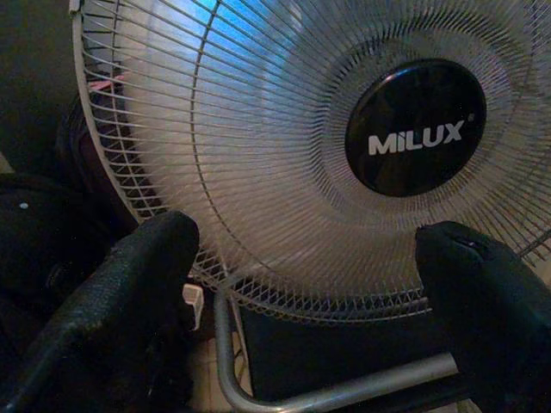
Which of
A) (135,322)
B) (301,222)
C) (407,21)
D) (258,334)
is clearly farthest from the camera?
(258,334)

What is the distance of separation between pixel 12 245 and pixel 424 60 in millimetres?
434

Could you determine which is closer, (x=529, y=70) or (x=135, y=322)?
(x=135, y=322)

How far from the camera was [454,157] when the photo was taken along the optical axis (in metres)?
0.218

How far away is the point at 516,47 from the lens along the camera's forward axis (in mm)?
201

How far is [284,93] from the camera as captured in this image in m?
0.202

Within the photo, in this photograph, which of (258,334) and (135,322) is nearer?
(135,322)

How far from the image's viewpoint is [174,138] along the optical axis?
0.705 feet

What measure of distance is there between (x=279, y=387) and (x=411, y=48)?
347 mm

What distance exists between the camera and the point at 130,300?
6.6cm

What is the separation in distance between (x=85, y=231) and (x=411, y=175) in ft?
1.471

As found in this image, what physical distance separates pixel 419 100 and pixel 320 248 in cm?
12.9

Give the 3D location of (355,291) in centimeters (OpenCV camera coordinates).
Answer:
(6.9, 7.7, 31.5)

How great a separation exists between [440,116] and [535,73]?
6.8cm

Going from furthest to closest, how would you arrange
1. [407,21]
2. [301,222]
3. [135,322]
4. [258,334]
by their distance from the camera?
[258,334] > [301,222] > [407,21] > [135,322]

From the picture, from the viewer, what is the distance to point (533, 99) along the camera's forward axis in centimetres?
22.0

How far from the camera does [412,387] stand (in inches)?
14.59

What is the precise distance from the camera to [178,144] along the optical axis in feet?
0.707

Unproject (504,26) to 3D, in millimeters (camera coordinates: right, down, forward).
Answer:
(126, -100, 194)

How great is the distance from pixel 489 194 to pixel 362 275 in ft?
0.385

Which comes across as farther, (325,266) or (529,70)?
(325,266)

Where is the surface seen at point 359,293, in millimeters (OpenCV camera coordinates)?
(73, 80, 319)

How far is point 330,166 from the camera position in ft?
0.747
